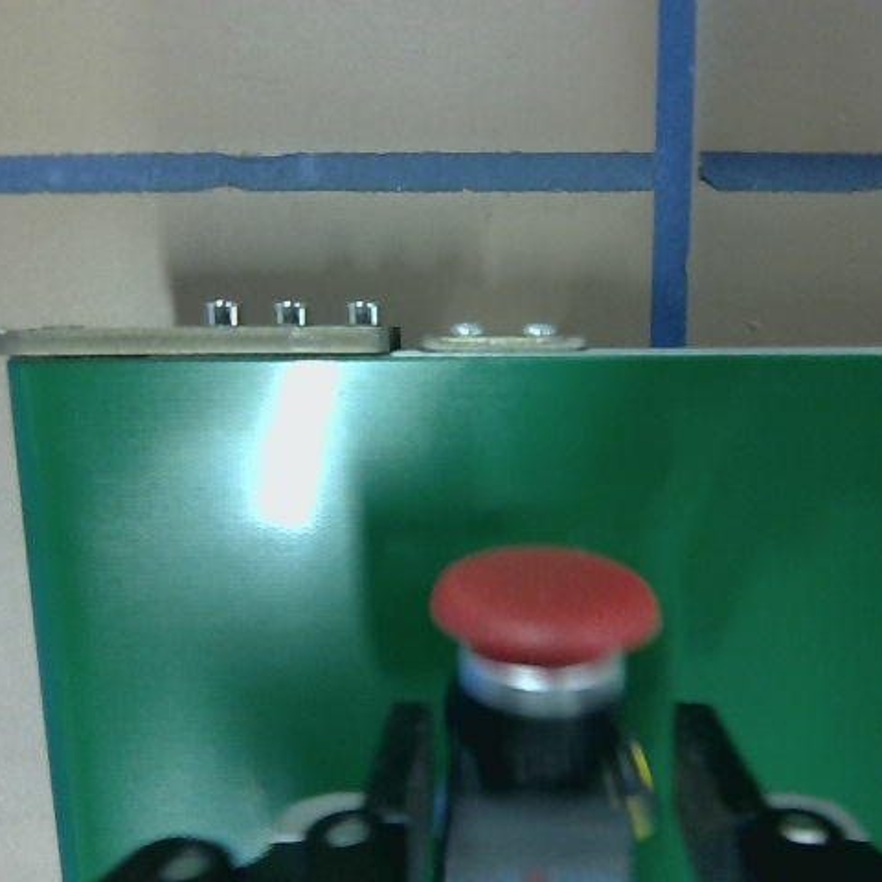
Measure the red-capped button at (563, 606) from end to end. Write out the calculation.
Physical span: about 4.0 cm
Edges: (432, 606), (658, 606)
Apparent span = 658 - 432 = 226 px
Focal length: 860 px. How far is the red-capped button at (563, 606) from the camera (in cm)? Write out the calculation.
Distance from the camera = focal length * physical span / apparent span = 860 * 4.0 / 226 = 15.2 cm
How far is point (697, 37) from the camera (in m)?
0.222
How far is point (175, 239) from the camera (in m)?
0.230
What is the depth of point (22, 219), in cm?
23.0
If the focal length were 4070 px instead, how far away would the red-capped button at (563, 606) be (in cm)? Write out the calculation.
Distance from the camera = focal length * physical span / apparent span = 4070 * 4.0 / 226 = 72.0 cm
